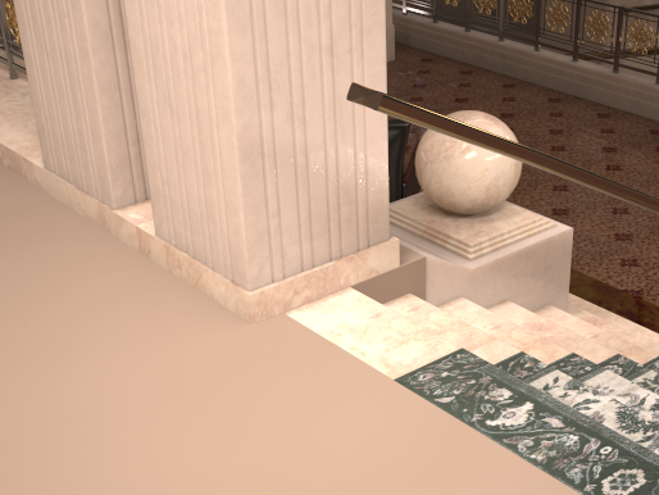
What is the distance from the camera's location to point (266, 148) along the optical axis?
162 inches

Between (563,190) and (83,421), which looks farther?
(563,190)

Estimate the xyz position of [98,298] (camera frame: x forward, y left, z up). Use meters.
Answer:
(4.57, 0.92, -0.21)

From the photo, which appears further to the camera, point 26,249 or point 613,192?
point 26,249

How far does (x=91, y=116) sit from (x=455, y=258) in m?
1.70

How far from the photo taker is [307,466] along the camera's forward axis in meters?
3.47

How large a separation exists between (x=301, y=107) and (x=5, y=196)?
2040mm

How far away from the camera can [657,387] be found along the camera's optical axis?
177 inches

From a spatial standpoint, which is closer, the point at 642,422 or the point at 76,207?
the point at 642,422

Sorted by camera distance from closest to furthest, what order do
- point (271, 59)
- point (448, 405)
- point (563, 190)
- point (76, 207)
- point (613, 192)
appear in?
point (448, 405), point (271, 59), point (613, 192), point (76, 207), point (563, 190)

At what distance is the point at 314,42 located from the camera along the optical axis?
4.12 m

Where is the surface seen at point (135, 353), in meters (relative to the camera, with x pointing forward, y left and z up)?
(4.16, 0.71, -0.39)

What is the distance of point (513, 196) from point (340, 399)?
14.0 ft

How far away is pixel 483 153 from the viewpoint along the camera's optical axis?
202 inches

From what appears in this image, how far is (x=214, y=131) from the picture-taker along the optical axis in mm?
4128

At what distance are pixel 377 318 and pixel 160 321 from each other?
2.73ft

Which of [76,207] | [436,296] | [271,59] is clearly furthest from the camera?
[76,207]

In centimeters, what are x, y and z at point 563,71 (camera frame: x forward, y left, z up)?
(976, -200, 149)

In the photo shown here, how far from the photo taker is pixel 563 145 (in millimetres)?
8667

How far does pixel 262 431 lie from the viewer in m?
3.66

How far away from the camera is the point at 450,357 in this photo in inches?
159

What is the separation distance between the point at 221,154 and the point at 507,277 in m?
1.64

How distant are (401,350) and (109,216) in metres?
1.66
